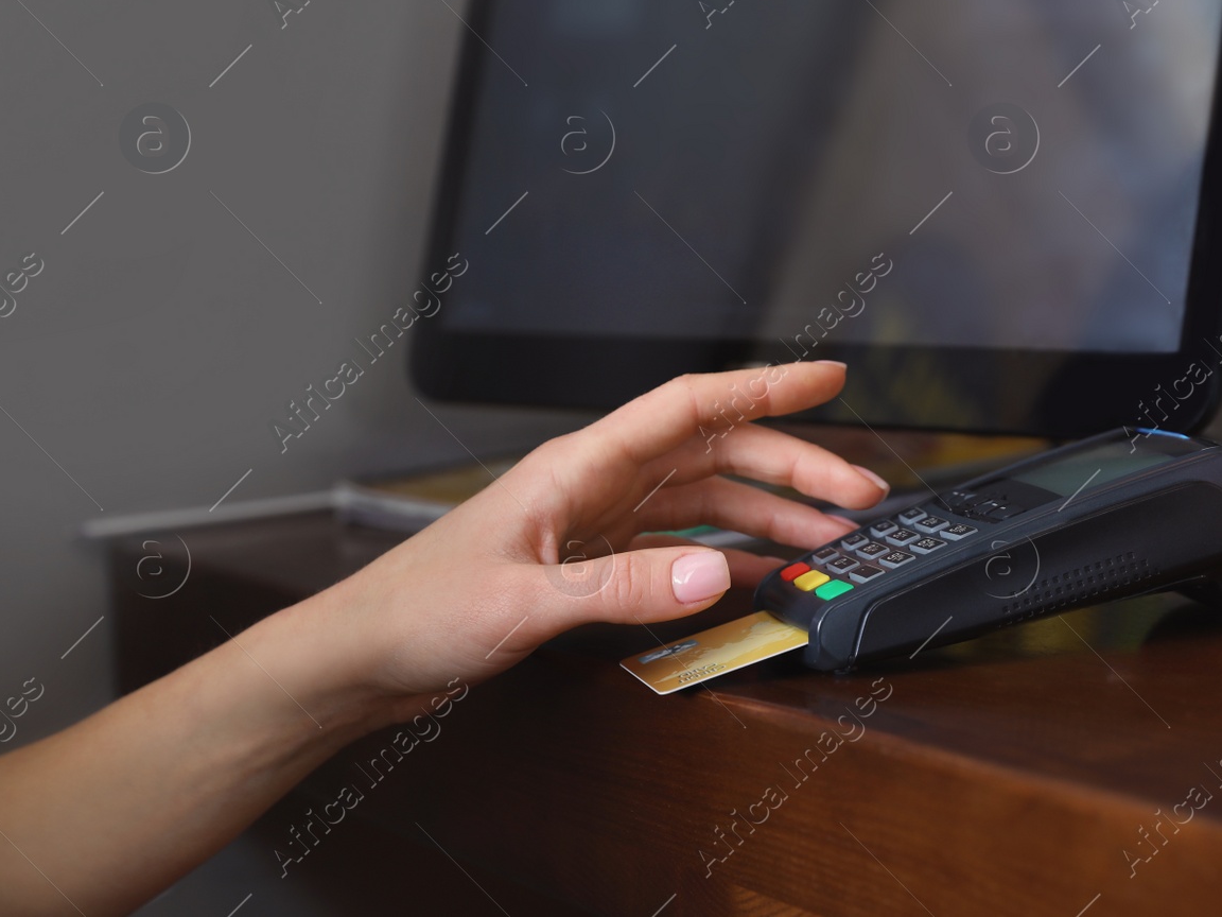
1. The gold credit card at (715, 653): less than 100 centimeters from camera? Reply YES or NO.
YES.
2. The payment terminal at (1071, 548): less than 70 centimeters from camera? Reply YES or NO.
YES.
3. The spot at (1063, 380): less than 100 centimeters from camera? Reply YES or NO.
YES.
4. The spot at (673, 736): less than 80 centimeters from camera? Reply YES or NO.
YES.
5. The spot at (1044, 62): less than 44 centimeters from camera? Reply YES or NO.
NO.
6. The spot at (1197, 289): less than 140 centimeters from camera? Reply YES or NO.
YES.
